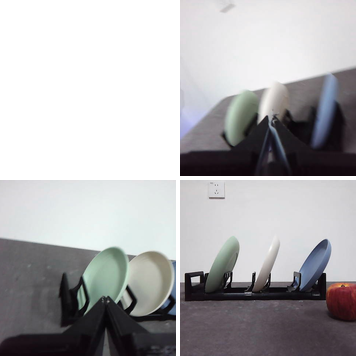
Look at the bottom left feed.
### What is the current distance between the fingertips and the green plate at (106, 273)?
Roughly 35.2 centimeters.

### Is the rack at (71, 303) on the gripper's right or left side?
Left.

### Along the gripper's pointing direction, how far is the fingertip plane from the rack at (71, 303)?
Roughly 28.7 centimeters.

